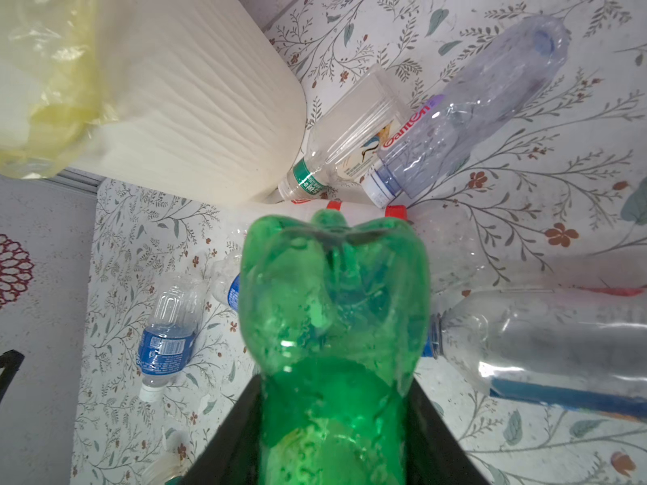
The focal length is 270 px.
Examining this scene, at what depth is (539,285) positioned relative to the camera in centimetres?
20.5

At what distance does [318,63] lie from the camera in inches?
14.91

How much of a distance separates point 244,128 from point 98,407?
0.573m

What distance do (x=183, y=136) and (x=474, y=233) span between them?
27.9 cm

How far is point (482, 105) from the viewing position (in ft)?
0.669

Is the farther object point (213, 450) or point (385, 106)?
point (385, 106)

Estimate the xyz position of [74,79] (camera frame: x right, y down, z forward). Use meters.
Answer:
(-0.157, -0.097, 0.175)

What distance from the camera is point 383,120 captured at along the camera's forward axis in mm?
246

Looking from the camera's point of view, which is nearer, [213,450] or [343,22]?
[213,450]

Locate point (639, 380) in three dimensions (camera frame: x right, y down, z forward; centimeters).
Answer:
(16.2, 6.6, 13.4)

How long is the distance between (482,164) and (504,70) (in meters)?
0.071

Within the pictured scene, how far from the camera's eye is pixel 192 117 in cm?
25.0

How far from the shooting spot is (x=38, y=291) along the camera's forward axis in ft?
2.102

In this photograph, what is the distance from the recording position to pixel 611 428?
173 millimetres

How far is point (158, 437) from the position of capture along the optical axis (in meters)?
0.424

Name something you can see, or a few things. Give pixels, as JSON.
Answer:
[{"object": "green bottle", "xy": [334, 294]}]

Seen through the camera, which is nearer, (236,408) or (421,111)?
(236,408)
